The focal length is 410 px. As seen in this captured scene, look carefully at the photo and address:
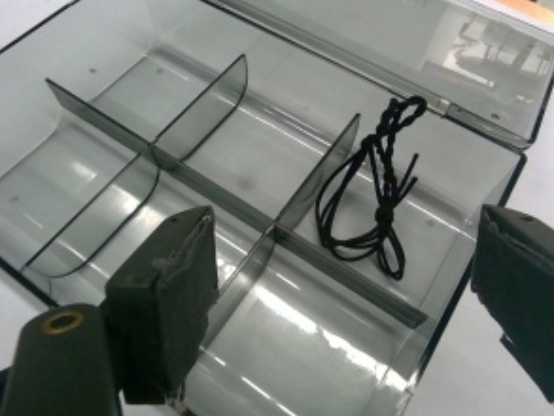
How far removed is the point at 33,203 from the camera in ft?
0.593

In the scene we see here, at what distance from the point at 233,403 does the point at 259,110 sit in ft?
0.416

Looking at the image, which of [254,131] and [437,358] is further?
[254,131]

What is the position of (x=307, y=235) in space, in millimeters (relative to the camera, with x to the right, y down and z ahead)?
(13, 11, 166)

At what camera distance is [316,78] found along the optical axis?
206 millimetres

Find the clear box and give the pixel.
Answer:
[101, 125]

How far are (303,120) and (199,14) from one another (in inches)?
3.20

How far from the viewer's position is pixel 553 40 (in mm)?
210

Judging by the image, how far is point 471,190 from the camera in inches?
6.82

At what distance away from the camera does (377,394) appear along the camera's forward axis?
0.458 feet

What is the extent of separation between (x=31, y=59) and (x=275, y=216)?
0.115 metres

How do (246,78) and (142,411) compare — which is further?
(246,78)

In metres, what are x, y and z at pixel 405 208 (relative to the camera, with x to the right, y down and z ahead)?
(0.055, 0.000, 0.170)

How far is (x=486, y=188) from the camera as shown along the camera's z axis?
0.569 ft

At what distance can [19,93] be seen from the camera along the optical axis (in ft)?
0.575

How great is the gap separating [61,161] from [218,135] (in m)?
0.070

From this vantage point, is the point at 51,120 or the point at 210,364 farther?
the point at 51,120

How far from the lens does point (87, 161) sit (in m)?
0.190
